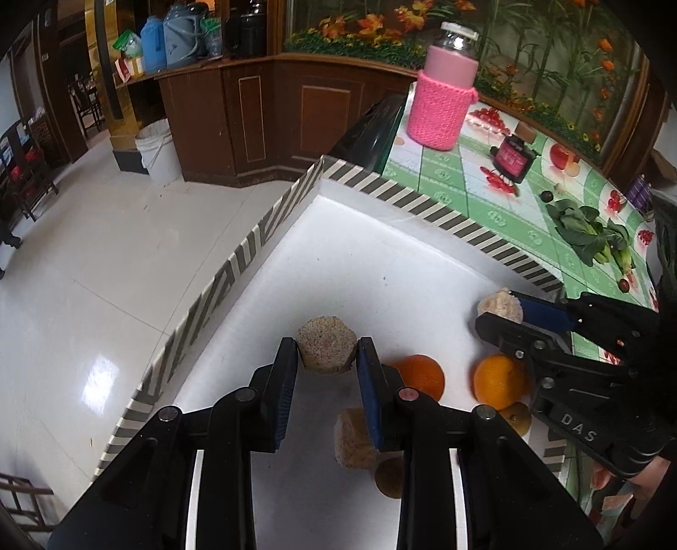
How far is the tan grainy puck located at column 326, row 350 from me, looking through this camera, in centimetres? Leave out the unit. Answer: 11.3
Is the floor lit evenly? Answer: No, there is a bright reflection on the shiny floor at the left.
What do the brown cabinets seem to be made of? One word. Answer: Wood
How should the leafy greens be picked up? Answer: Gently, by the stems
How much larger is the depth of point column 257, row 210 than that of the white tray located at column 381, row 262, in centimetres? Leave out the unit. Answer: 109.4
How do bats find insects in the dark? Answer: Many bats use echolocation, making high-pitched calls and listening for the echoes.
